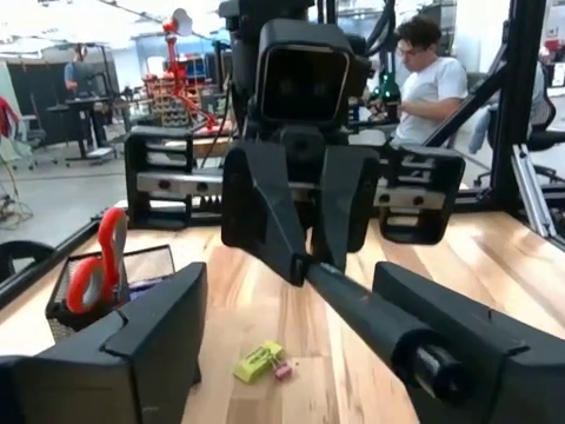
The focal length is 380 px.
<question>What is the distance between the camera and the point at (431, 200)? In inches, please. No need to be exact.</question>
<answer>8 inches</answer>
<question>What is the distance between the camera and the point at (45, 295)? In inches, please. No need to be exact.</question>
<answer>19 inches</answer>
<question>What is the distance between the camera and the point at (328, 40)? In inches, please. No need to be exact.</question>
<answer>8 inches</answer>
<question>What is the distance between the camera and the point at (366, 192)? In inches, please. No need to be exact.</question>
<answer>7 inches</answer>
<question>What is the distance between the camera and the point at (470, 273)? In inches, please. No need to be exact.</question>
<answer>19 inches</answer>
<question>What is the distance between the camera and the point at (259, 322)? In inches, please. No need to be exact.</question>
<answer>16 inches</answer>
